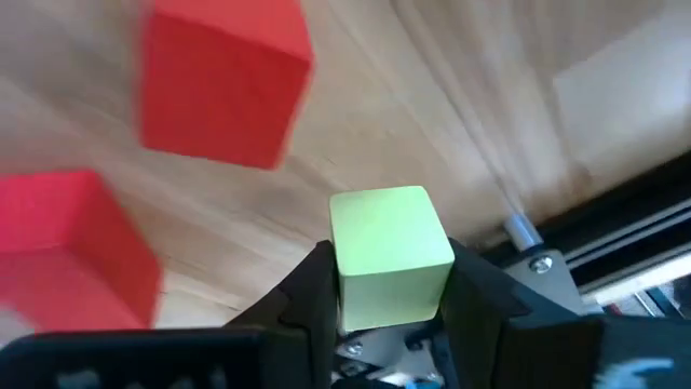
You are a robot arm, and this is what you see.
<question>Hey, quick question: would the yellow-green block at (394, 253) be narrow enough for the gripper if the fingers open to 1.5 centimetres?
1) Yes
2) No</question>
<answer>2</answer>
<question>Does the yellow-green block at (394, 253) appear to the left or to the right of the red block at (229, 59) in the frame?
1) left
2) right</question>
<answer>2</answer>
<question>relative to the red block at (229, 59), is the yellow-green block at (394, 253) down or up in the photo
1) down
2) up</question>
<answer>1</answer>
